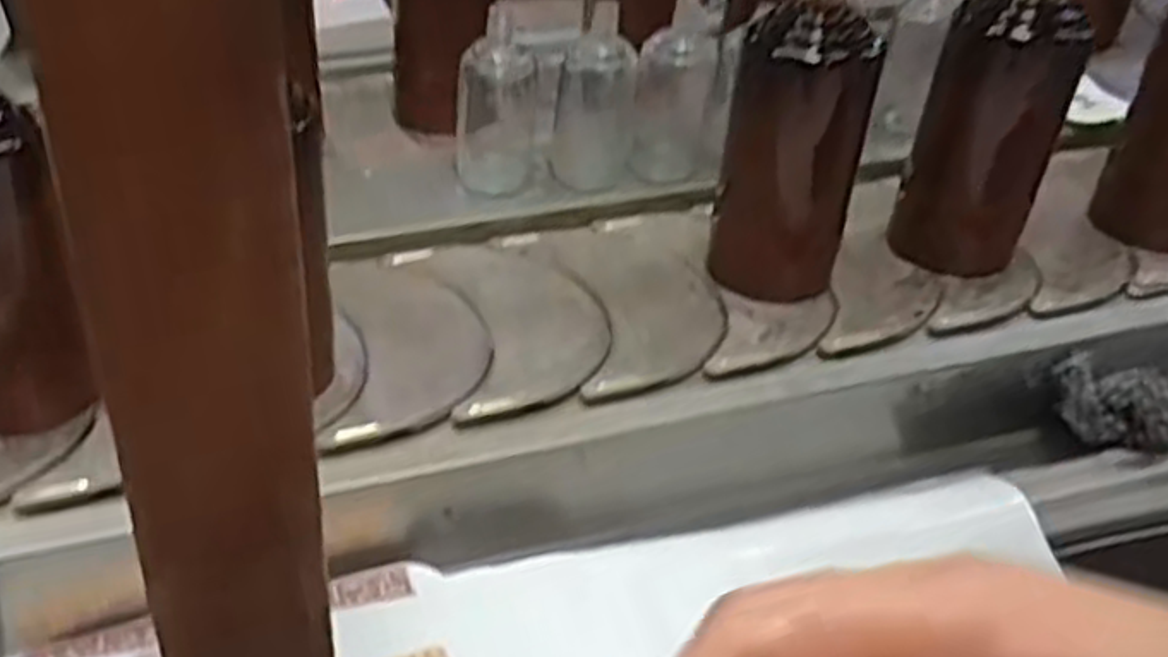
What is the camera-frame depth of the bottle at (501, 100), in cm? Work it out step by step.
Edges: (501, 3), (493, 197)
Real span across the view ≈ 13.4 cm
Span in the image = √((501 - 493)² + (197 - 3)²) = 194 px
Focal length ≈ 1100 px
Depth = focal length × real span / span in the image = 1100 × 13.4 / 194 = 76.0 cm
